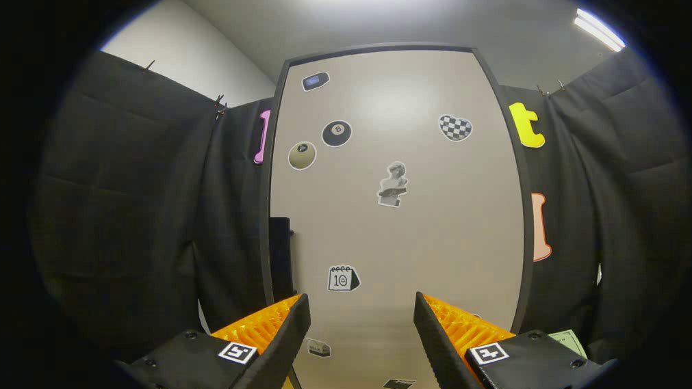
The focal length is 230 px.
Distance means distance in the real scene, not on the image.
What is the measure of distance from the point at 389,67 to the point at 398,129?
0.475ft

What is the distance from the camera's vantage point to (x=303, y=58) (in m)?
0.361

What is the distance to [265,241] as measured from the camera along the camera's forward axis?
0.267 m

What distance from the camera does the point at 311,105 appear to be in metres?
0.325

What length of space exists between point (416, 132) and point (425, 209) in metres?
0.117

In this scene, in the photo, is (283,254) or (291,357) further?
(283,254)

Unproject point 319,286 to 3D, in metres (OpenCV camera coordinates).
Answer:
(-0.038, 0.142, 0.273)

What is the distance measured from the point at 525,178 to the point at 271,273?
1.194 ft

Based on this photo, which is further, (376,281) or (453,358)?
(376,281)

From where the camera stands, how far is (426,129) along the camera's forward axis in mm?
269

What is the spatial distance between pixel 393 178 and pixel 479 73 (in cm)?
26.0

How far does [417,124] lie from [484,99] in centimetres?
12.2

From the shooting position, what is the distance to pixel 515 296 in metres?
0.196

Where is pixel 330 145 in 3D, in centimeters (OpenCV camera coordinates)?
(-2.3, -7.8, 30.2)

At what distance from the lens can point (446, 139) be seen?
25.9 cm

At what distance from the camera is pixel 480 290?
8.47 inches

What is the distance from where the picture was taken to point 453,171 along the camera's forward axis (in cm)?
25.1

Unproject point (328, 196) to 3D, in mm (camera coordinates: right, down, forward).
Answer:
(-23, 3, 290)

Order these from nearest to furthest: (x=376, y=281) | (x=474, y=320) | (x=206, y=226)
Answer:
(x=474, y=320), (x=376, y=281), (x=206, y=226)

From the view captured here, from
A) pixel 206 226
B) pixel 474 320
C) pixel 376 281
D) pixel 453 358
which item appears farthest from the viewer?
pixel 206 226

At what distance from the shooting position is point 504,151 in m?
0.233

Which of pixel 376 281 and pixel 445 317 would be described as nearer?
pixel 445 317

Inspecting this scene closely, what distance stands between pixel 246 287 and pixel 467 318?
1033 mm
